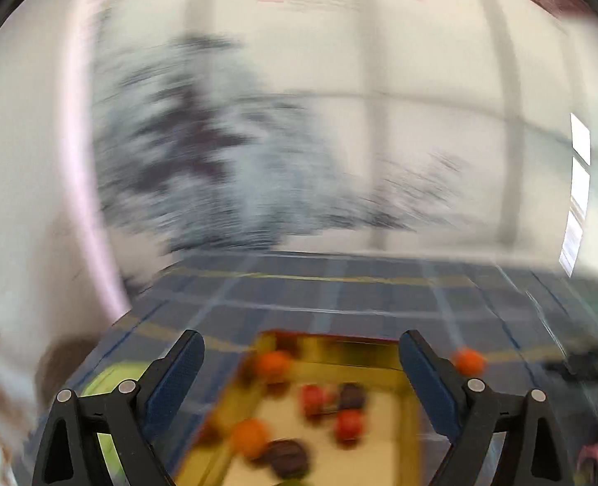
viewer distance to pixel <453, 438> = 2 inches.
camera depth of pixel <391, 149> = 27 inches.
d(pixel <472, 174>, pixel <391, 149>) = 11 inches.
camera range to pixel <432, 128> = 25 inches.
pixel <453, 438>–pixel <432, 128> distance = 31 inches.
